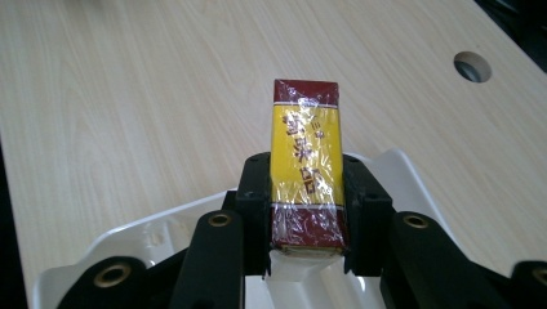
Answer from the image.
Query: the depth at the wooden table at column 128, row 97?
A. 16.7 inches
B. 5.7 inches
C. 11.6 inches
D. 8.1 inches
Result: C.
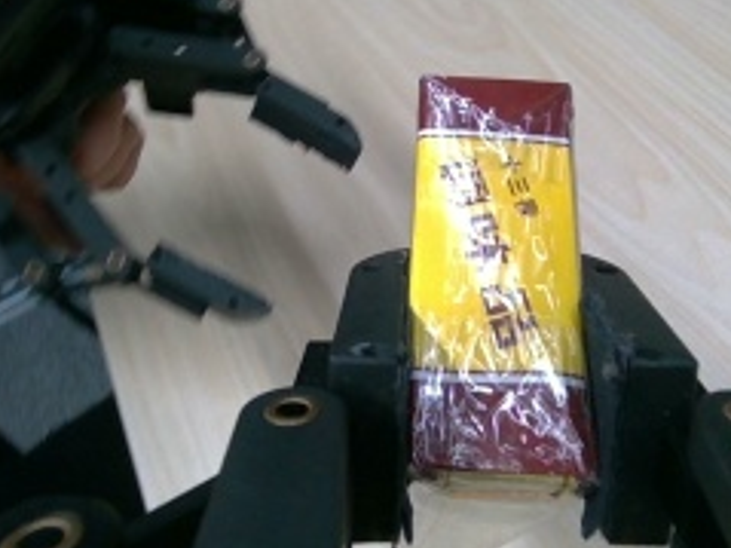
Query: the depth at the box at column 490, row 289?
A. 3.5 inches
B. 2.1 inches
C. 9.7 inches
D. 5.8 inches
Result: A.
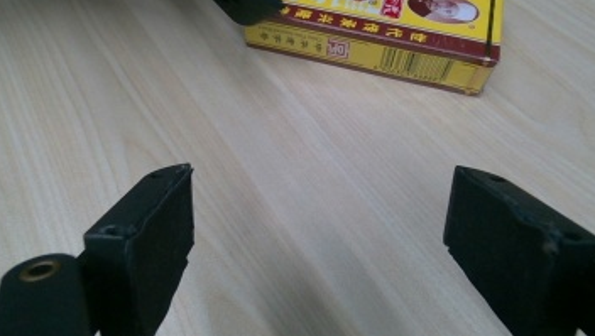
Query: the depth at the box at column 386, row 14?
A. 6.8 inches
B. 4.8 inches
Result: A.
